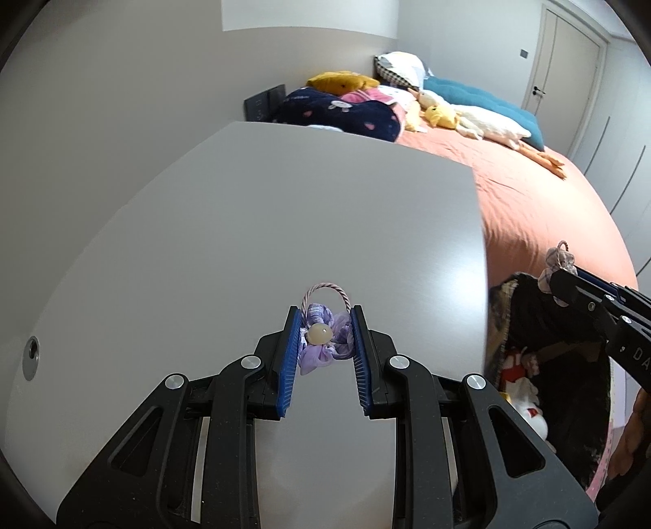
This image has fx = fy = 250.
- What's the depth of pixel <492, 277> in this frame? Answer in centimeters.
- Estimated at 79.0 cm.
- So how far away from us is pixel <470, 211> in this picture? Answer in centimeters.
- About 28.5 cm from the camera.
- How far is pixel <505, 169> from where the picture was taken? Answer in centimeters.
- Maybe 94.5 cm.
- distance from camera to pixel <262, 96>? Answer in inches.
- 19.8 in or so.
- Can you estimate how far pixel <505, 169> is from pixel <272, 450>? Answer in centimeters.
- About 134.8 cm.
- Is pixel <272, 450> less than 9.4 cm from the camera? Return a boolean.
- false
